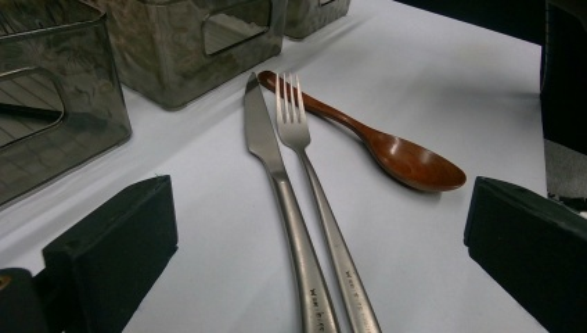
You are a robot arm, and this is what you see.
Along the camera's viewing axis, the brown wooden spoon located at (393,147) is 8.4 in out.
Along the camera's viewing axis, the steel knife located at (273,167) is 7.7 in out.
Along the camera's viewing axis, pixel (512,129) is 10.9 in out.
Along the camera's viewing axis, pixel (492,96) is 12.5 in out.
